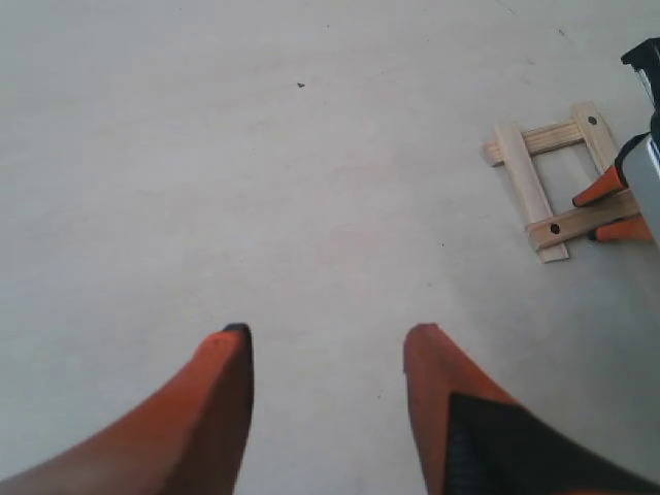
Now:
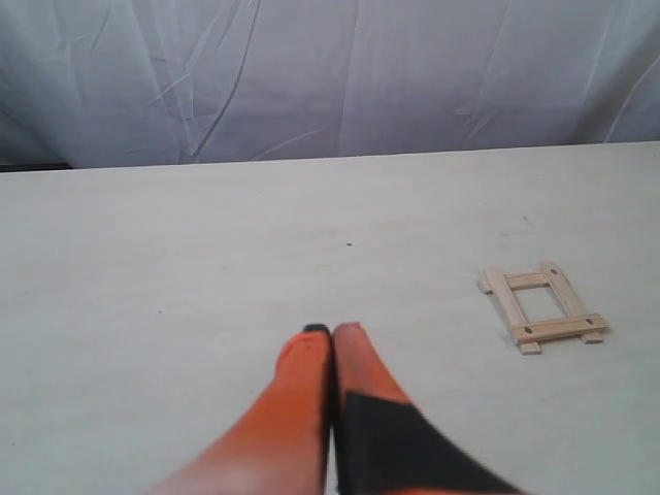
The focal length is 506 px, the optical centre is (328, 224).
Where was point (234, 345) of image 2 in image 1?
[118, 274]
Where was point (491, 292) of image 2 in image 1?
[502, 164]
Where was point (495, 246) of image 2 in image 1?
[515, 83]
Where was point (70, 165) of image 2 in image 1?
out of view
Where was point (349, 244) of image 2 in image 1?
[300, 85]
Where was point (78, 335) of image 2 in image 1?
out of view
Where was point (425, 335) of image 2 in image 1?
[406, 238]
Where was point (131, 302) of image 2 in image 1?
out of view
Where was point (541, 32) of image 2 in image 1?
out of view
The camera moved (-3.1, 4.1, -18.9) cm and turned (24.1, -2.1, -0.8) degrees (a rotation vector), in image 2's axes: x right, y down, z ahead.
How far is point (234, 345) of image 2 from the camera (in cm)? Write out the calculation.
Same point in image 1: (118, 274)
Lens distortion: small
With the camera's turn undone = (118, 274) rotated by (-24.1, 2.1, 0.8) degrees = (109, 507)
Disparity in y = 507 − 345 = 162 px
Pixels from centre = 507 − 224 = 283 px
Depth = (focal length × move down − pixels from centre × move ahead) / disparity = (506 × 4.1 − 283 × (-18.9)) / 162 = (2074.6 − (-5348.7)) / 162 = 7423.3 / 162 = 45.8 cm
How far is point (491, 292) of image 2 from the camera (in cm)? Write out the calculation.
Same point in image 1: (502, 164)
Lens distortion: small
With the camera's turn undone = (502, 164) rotated by (-24.1, 2.1, 0.8) degrees = (530, 385)
Disparity in y = 385 − 292 = 93 px
Pixels from centre = 385 − 224 = 161 px
Depth = (focal length × move down − pixels from centre × move ahead) / disparity = (506 × 4.1 − 161 × (-18.9)) / 93 = (2074.6 − (-3042.9)) / 93 = 5117.5 / 93 = 55.0 cm
